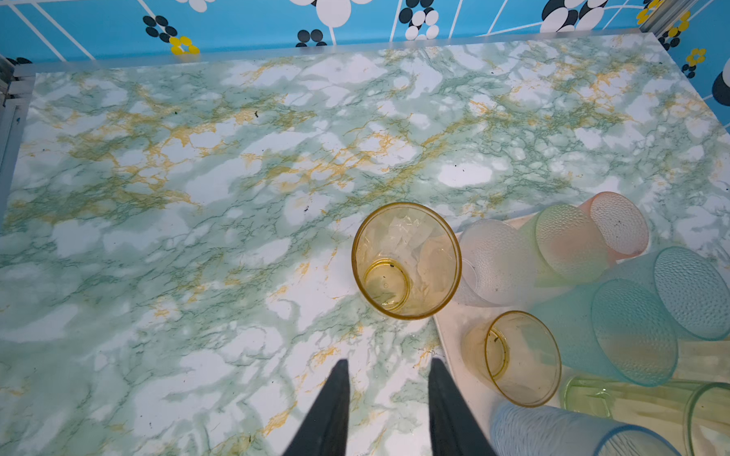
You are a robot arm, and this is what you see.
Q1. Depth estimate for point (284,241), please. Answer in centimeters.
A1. 34.5 cm

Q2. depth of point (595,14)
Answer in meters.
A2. 0.522 m

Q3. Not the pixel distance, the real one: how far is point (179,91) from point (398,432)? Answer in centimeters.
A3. 49.4 cm

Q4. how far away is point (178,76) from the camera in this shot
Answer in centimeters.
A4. 41.2 cm

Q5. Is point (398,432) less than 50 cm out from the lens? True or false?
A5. true

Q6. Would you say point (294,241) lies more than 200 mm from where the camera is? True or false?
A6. true

